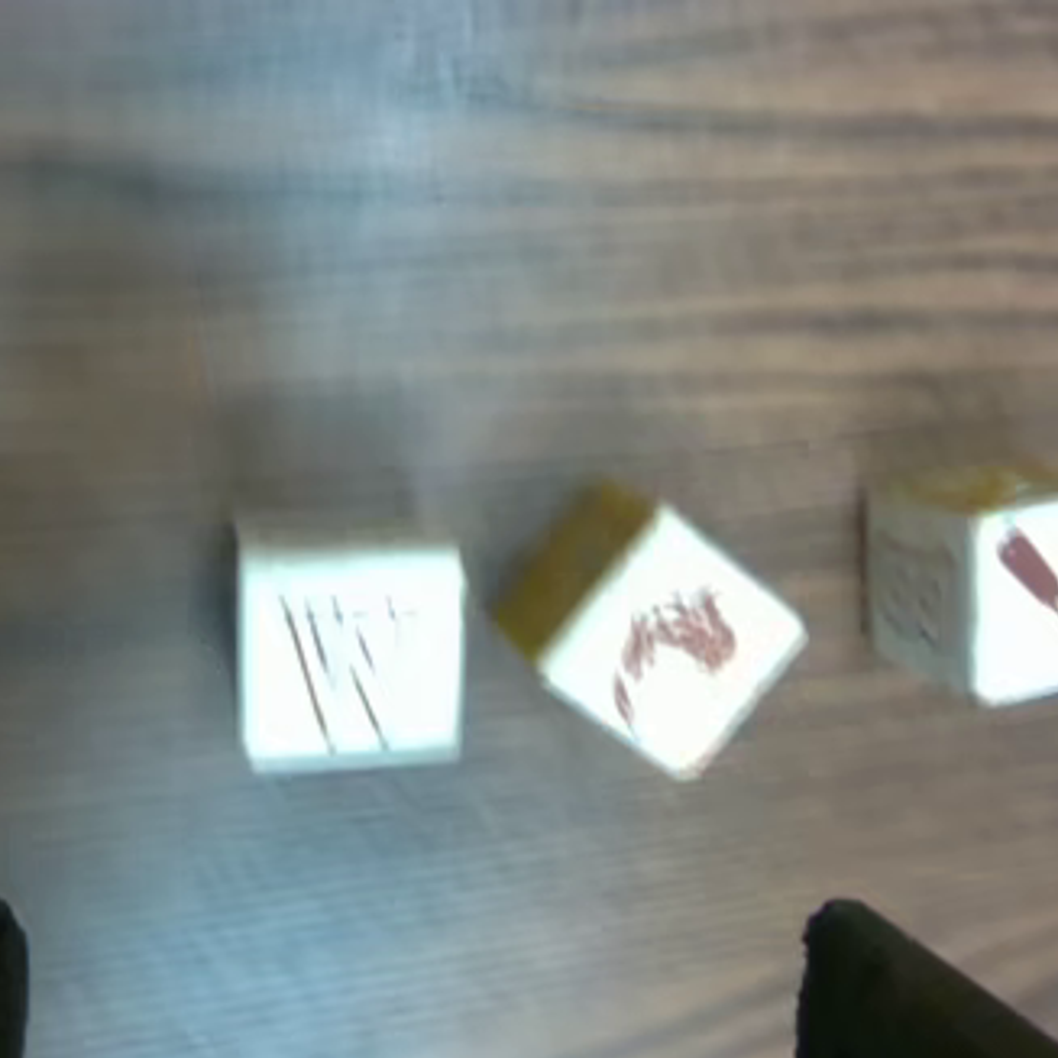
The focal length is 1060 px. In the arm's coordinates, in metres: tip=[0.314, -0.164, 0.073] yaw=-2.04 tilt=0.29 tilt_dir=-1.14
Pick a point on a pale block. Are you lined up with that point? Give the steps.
Pale block: pixel (347, 596)
Spot straight below the gripper: (322, 742)
Gap right in the image ~ 0.003 m
Gap up in the image ~ 0.021 m
Image right, in the arm's axes = (cos(yaw), sin(yaw)) = (cos(-2.04), sin(-2.04)) = (-0.452, -0.892)
Image up, in the arm's axes = (-sin(yaw), cos(yaw)) = (0.892, -0.452)
Move = gap right * image right + gap up * image up = 0.003 * (-0.452, -0.892) + 0.021 * (0.892, -0.452) = (0.017, -0.012) m
Target = tip + move = (0.314, -0.164) + (0.017, -0.012) = (0.331, -0.176) m
Distance to move = sqrt(0.017**2 + (-0.012)**2) = 0.021 m
Lined up (within 0.02 m)? 0.021 >= 0.02, so no
